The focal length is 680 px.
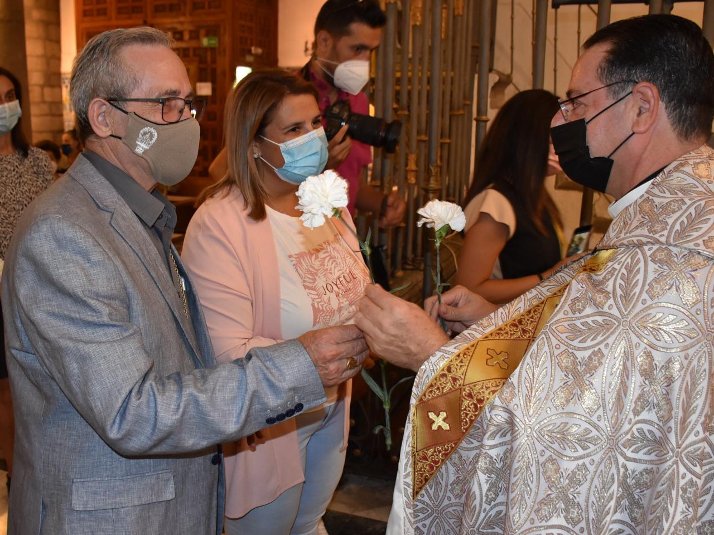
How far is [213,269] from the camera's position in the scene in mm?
1960

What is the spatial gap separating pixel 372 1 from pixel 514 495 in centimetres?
272

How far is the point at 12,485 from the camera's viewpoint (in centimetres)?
156

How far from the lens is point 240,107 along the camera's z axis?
2.19m

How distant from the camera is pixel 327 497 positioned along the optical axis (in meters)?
2.33

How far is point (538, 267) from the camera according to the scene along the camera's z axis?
2761 millimetres

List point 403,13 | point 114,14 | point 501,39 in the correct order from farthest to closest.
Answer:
1. point 114,14
2. point 501,39
3. point 403,13

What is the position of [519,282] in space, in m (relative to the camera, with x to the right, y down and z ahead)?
(0.62, 0.06, 2.66)

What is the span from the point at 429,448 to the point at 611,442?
0.37m

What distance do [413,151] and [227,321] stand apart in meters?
2.47

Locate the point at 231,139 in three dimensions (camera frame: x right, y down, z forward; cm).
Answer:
(-40, -41, 217)

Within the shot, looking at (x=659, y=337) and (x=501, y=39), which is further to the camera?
(x=501, y=39)

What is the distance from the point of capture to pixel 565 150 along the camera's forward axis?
1602 millimetres

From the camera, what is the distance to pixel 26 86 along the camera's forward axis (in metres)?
8.52

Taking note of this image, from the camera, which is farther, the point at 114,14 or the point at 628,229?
the point at 114,14

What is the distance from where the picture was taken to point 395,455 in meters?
3.55

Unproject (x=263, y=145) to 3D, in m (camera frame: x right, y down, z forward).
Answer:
(-0.30, -0.40, 2.20)

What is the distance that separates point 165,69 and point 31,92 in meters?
11.2

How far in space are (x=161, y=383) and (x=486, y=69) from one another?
3.08 metres

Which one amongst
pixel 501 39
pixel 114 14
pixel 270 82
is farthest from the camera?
pixel 114 14

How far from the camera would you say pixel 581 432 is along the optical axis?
4.11ft

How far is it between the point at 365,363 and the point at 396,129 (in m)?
1.31

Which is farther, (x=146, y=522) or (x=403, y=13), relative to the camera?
(x=403, y=13)
